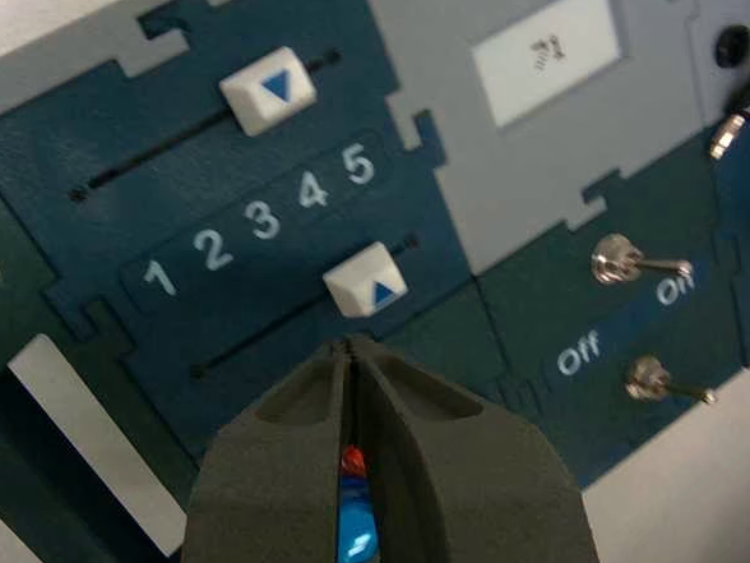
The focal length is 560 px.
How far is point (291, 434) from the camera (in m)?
0.084
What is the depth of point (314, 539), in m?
0.068
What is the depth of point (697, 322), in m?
0.211
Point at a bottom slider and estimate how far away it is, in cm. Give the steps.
Position in the image: (366, 280)
Opposite edges: (335, 300), (396, 266)
Apparent size = √((396 - 335)² + (300 - 266)²) = 70 px
Actual size ≈ 1.9 cm
Distance = focal length × actual size / apparent size = 560 × 1.9 / 70 = 15.2 cm
